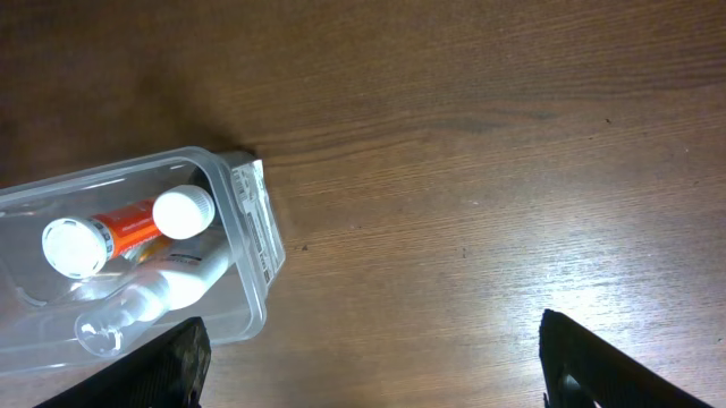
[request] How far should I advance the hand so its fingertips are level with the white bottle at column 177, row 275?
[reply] 127 millimeters more.
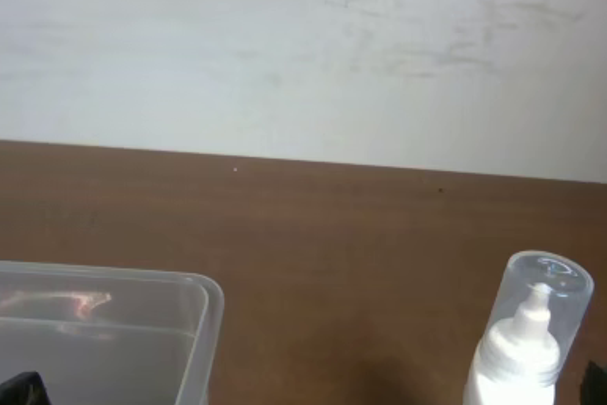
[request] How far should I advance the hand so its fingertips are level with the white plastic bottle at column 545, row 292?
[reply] 82 millimeters more.
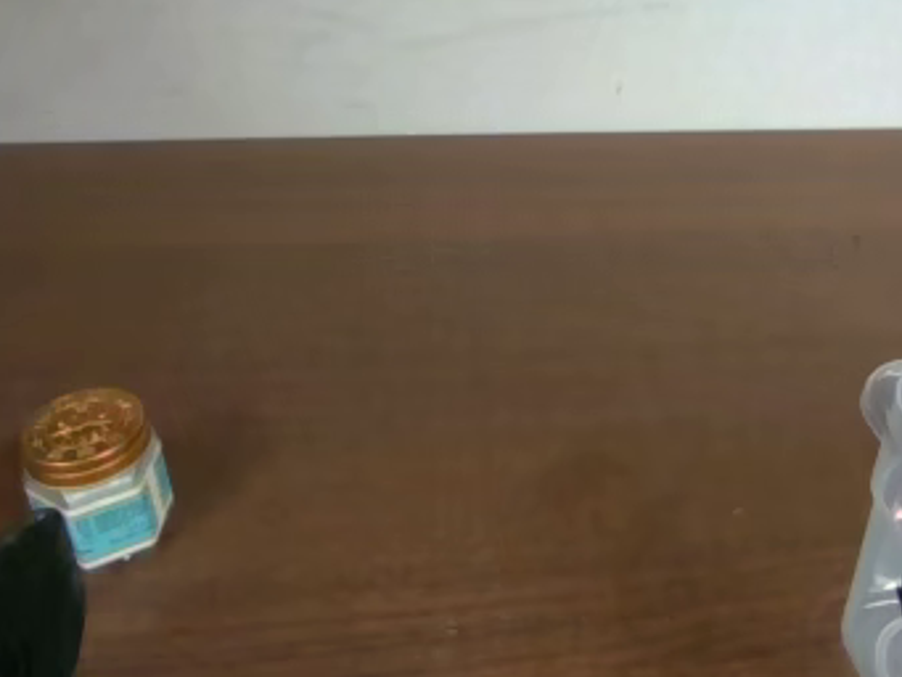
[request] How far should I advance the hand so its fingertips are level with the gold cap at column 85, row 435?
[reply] 150 millimeters more.
